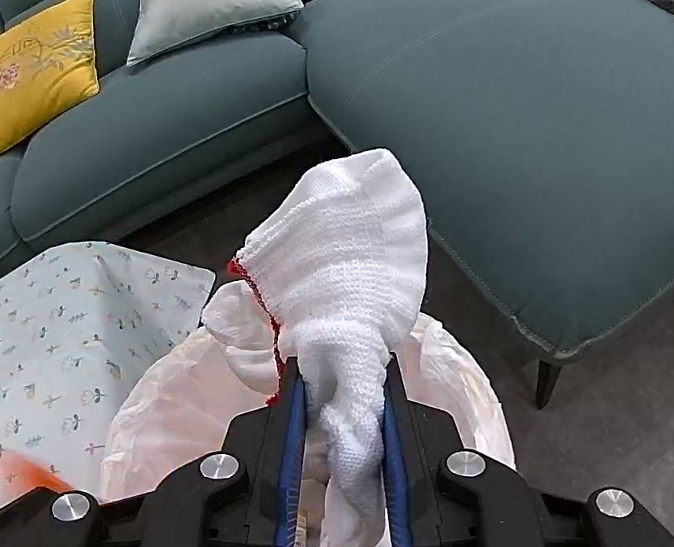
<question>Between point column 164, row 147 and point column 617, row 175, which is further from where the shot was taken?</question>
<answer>It would be point column 164, row 147.</answer>
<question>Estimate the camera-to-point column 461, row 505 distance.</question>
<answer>Maybe 72 mm.</answer>
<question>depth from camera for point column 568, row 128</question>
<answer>Roughly 500 mm from the viewpoint.</answer>
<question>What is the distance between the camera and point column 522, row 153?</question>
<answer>The camera is 497 mm from point column 522, row 153.</answer>
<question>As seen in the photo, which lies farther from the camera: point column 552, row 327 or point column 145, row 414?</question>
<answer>Point column 552, row 327, I'd say.</answer>
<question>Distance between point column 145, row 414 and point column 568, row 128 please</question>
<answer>Around 513 mm.</answer>
